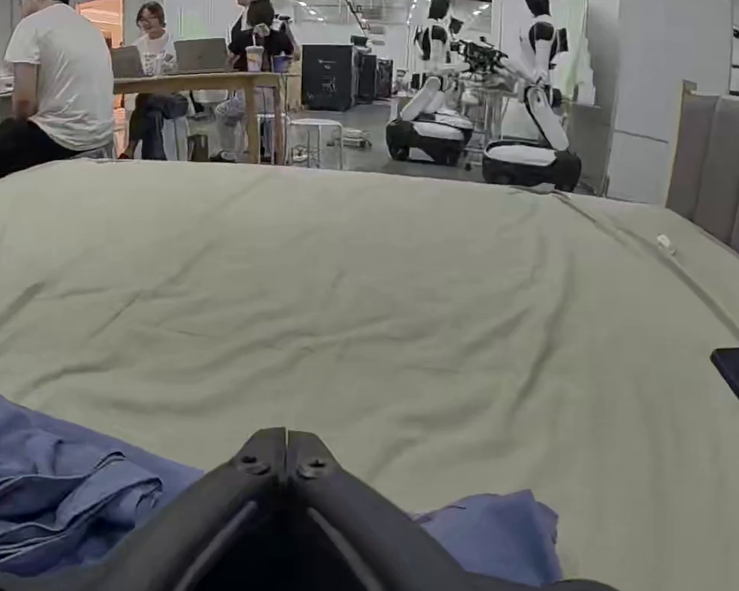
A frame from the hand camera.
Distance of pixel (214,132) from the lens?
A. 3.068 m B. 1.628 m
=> A
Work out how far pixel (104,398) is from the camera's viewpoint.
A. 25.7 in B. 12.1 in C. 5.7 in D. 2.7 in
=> B
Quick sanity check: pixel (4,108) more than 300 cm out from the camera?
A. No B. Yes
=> A
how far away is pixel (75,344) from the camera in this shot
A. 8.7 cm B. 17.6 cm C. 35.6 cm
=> C
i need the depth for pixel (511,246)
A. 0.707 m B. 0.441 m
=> A
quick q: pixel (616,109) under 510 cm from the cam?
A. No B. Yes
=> B
